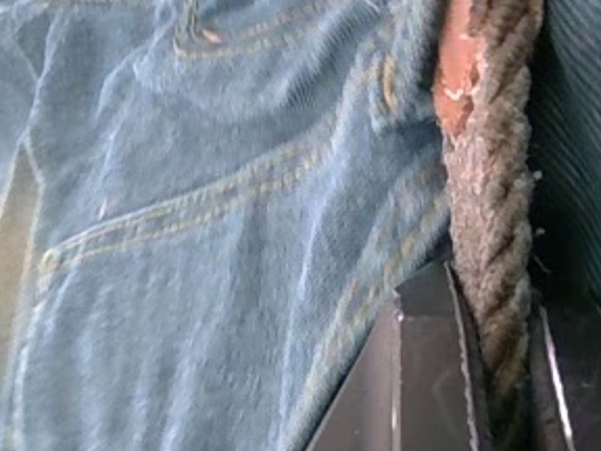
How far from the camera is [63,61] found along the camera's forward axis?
0.300 metres

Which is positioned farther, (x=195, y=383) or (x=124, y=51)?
(x=124, y=51)

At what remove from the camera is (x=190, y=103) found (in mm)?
220

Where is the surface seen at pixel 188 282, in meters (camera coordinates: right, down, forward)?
(-0.026, 0.013, 0.196)

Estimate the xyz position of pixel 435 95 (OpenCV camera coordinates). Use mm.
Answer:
(16, -16, 99)

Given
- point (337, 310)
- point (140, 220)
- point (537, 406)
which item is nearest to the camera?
point (537, 406)

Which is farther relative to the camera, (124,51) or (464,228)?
(124,51)

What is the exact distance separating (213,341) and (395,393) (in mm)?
112

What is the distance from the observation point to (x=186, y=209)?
0.678 ft

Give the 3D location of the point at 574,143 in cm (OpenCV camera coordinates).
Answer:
(2.9, -0.9, 8.4)

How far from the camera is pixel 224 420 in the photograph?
0.165m

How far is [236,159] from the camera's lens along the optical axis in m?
0.193

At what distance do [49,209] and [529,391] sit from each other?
236 mm

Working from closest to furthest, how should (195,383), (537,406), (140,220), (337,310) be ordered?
(537,406), (337,310), (195,383), (140,220)

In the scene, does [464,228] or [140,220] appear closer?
[464,228]

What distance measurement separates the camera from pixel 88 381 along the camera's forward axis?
0.734ft

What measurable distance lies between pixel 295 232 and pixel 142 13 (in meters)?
0.133

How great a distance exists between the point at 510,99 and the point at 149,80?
0.587ft

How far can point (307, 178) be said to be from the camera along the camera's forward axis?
0.162 m

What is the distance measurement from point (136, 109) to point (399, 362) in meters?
0.193

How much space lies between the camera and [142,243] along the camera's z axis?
0.221m

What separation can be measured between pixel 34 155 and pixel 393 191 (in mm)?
213

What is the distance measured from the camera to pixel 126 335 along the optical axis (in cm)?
21.5
